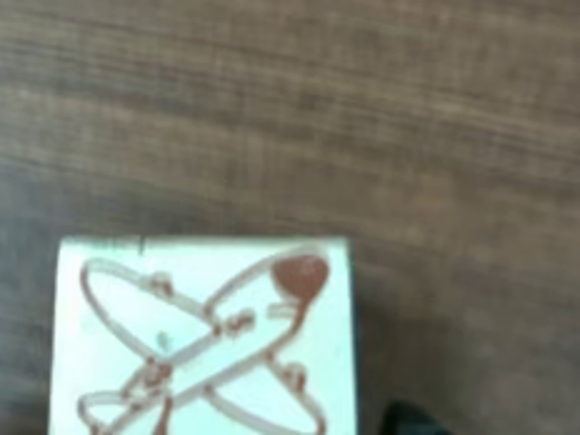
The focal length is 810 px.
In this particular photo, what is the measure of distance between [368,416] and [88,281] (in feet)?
0.154

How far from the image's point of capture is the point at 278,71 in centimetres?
12.1

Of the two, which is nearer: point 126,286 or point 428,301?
point 126,286

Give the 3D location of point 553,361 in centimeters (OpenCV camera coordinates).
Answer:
(3.4, 1.8, 11.6)

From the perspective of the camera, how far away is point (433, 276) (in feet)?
0.383

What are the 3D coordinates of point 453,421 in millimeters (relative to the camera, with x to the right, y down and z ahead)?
(20, 26, 113)

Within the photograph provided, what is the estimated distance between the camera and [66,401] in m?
0.080

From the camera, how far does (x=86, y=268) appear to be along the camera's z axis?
82 millimetres

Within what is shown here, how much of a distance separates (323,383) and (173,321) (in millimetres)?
16

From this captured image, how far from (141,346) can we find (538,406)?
5.8 centimetres

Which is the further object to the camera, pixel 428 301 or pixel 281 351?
pixel 428 301

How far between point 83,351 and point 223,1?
64mm

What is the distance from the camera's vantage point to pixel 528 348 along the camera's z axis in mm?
116

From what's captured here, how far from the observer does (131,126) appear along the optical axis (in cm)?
11.8

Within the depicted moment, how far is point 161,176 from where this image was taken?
4.58 inches

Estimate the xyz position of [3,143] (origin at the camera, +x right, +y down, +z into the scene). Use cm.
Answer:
(-4.3, -1.1, 11.5)

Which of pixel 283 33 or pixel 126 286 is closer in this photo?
pixel 126 286

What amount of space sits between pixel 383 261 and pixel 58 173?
4.8cm

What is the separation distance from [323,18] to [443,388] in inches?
2.18

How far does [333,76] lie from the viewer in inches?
4.80

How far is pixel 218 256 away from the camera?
0.273 feet
